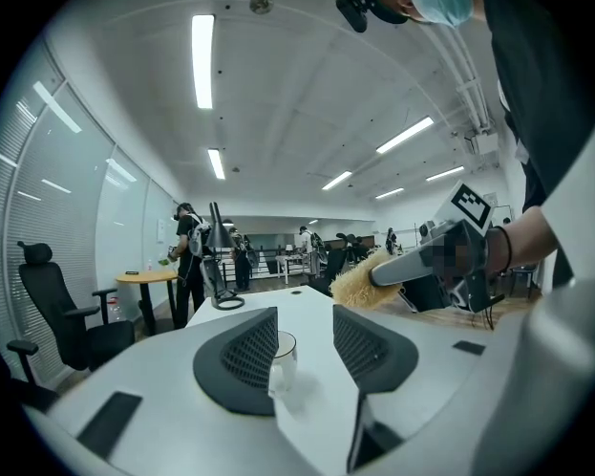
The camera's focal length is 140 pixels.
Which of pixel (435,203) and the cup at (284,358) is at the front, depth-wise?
The cup at (284,358)
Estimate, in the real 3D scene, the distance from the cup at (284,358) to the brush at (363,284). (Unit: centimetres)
17.3 centimetres
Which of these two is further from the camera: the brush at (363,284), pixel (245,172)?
Pixel (245,172)
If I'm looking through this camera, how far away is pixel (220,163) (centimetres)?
273.5 centimetres
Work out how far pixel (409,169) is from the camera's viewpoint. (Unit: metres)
3.935 metres
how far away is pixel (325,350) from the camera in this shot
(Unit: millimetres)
311 millimetres
